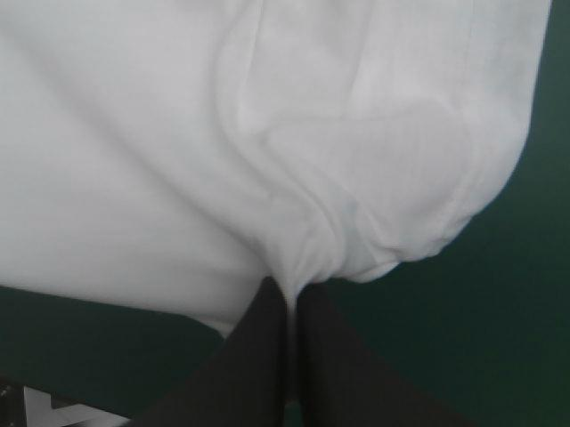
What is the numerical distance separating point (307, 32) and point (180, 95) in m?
0.043

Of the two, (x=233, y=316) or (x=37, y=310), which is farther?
(x=37, y=310)

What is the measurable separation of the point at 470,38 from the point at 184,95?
0.087 m

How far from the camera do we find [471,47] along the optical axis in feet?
0.433

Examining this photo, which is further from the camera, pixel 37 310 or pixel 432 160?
pixel 37 310

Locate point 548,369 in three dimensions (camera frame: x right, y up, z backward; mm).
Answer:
(105, -71, -177)

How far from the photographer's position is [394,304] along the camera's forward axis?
0.581 feet

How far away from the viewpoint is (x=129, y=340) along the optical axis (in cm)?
21.0

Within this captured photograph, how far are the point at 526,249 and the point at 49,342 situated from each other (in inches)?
8.59

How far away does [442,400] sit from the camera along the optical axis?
0.191 meters

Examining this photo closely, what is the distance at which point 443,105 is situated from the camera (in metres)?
0.132

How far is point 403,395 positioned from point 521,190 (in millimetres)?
111

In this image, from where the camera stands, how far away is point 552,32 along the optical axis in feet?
0.435

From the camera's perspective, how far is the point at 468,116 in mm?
132

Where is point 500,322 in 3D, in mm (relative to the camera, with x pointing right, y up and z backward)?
(84, -50, -173)

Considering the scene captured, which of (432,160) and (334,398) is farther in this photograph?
(432,160)

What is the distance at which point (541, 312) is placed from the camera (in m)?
0.168
